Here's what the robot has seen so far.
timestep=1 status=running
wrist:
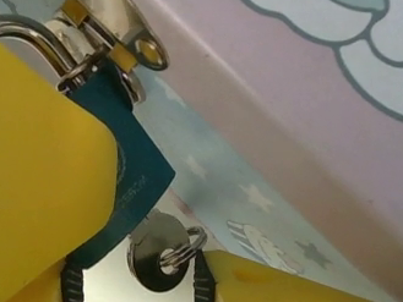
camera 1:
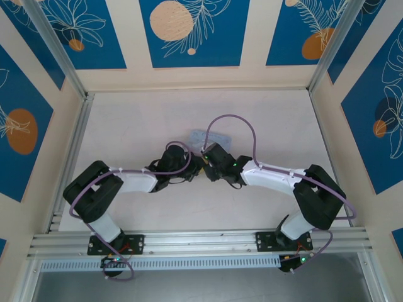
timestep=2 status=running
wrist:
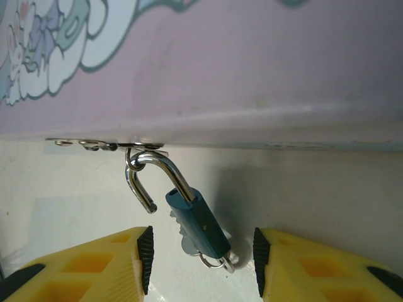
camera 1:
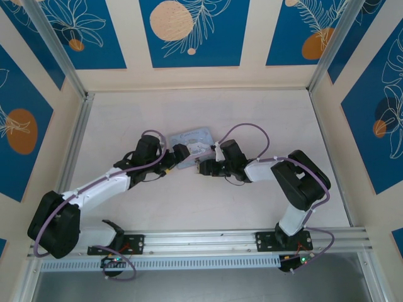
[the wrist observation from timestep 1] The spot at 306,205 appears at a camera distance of 0.073 m.
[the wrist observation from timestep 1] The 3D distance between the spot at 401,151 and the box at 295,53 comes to 0.018 m.
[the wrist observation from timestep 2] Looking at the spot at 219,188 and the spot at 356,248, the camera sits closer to the spot at 356,248.
